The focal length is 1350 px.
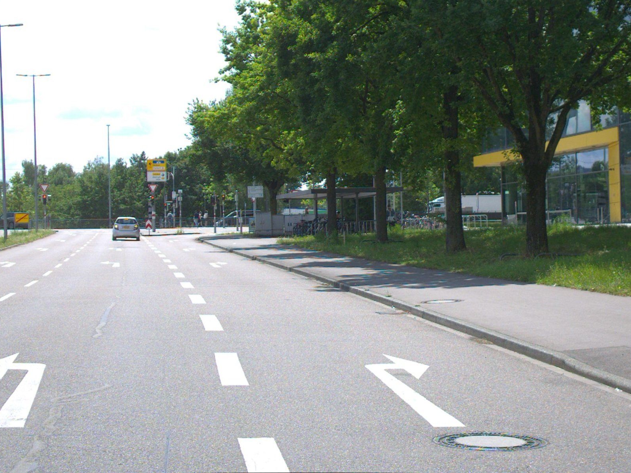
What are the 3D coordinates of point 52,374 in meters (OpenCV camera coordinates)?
(-2.56, 1.34, 13.13)

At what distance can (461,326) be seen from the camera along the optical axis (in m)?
19.2

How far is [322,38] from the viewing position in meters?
42.9

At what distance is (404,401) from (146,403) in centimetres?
219

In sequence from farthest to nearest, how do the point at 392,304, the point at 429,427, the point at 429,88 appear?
the point at 429,88, the point at 392,304, the point at 429,427

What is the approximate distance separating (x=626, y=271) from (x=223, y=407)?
16.0 meters

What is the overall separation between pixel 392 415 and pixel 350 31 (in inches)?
1149

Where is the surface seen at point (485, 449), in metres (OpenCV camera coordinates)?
(1.14, 1.43, 9.13)

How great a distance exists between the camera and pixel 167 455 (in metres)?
8.70

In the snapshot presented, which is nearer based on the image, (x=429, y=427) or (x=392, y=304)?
(x=429, y=427)

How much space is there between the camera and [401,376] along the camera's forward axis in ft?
43.8

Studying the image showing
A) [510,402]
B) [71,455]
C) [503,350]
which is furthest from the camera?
[503,350]

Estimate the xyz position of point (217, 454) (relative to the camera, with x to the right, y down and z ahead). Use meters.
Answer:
(-0.63, 1.40, 8.72)

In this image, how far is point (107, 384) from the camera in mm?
12259

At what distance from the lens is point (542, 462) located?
8646 mm

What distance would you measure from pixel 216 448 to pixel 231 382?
355 cm

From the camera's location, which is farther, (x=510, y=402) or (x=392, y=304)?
(x=392, y=304)

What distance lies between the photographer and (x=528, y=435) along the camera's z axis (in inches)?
379

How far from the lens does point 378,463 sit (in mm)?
8474

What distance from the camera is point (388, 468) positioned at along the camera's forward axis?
8383 mm

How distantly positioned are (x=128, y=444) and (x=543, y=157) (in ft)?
91.3

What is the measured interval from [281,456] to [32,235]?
6993cm

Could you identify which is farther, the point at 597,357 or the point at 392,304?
the point at 392,304
